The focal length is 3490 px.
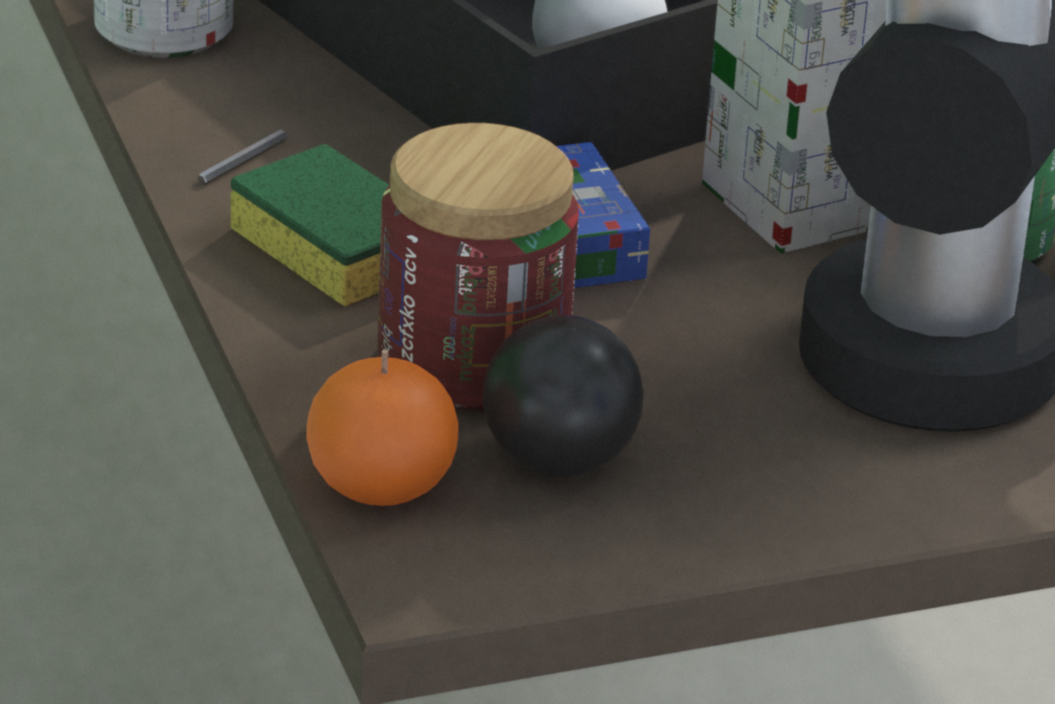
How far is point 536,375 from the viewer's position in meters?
1.412

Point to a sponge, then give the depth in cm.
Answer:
(315, 219), 156.4 cm

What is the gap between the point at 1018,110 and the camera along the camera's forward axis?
1.405 m

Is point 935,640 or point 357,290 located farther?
point 935,640

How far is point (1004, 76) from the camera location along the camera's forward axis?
140.3 centimetres

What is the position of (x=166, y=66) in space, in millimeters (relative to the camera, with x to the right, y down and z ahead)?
(-180, -142, 1737)

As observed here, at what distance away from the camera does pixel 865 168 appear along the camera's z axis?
144.9 cm

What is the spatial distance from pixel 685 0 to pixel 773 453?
0.413 metres

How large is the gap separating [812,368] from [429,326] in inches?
6.82

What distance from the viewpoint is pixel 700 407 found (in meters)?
1.501

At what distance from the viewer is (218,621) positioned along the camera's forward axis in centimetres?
248.1

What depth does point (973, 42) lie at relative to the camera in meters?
1.409

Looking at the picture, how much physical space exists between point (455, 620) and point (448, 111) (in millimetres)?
384

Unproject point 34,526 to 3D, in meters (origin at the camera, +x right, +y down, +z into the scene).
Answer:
(-0.363, 0.128, 2.568)

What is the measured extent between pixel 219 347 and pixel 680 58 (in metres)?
0.285

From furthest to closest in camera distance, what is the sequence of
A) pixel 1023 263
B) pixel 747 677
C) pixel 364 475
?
pixel 747 677 > pixel 1023 263 > pixel 364 475

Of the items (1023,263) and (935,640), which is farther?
(935,640)

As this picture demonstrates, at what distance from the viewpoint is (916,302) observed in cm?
148.8
